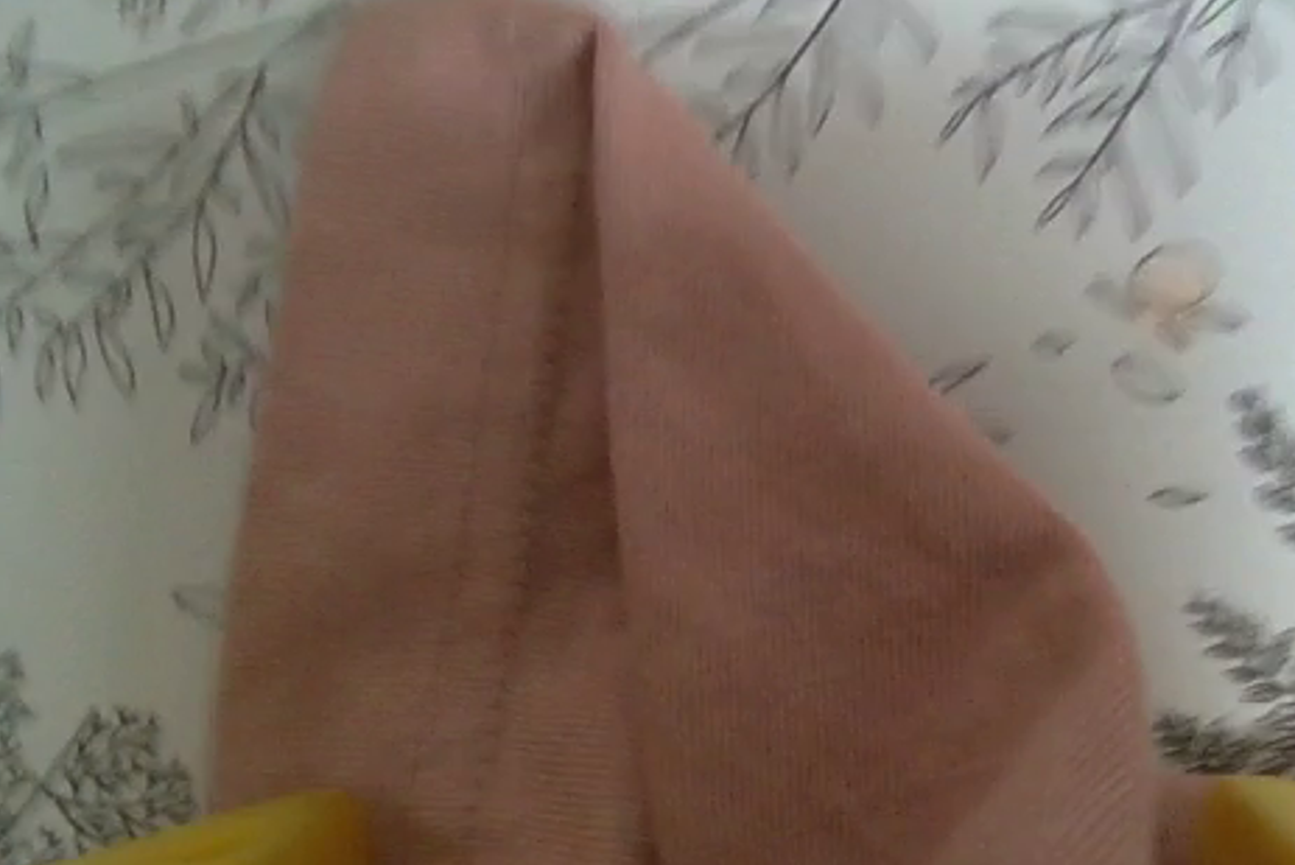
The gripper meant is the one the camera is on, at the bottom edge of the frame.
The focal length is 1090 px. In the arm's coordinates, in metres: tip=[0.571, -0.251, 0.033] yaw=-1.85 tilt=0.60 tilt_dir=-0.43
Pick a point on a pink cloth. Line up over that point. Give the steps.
Pink cloth: at (728, 698)
Going straight down, the gripper lands at: (780, 834)
Gap right in the picture: about -0.005 m
Gap up in the picture: about 0.012 m
Picture right, in the arm's axes = (cos(yaw), sin(yaw)) = (cos(-1.85), sin(-1.85)) = (-0.276, -0.961)
Picture up, in the arm's axes = (-sin(yaw), cos(yaw)) = (0.961, -0.276)
Move = gap right * picture right + gap up * picture up = -0.005 * (-0.276, -0.961) + 0.012 * (0.961, -0.276) = (0.013, 0.001) m
Goal = tip + move = (0.571, -0.251) + (0.013, 0.001) = (0.584, -0.250) m
Distance to move = sqrt(0.013^2 + 0.001^2) = 0.013 m
Already lined up (within 0.02 m)? 0.013 < 0.02, so yes
